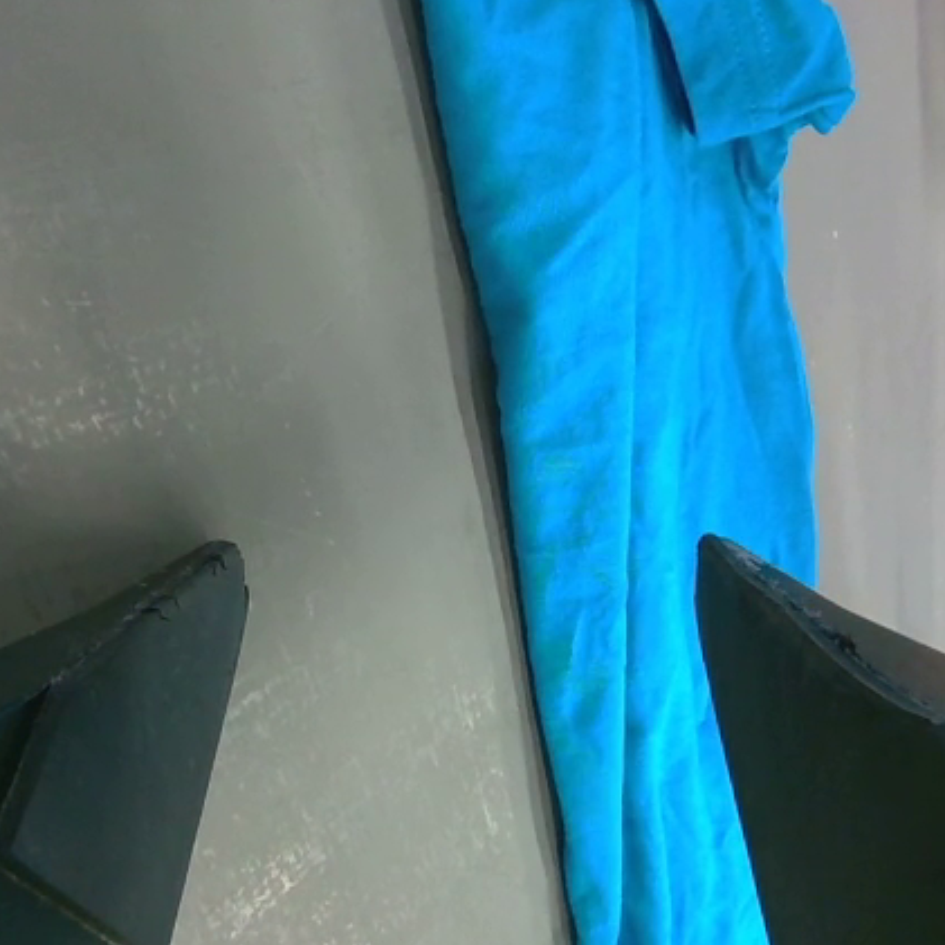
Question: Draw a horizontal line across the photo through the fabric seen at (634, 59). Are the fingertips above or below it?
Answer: Below

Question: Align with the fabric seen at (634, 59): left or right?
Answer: Right

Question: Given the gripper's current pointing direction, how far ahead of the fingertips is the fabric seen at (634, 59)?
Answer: 10.9 cm

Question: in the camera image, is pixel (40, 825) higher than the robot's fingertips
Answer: No

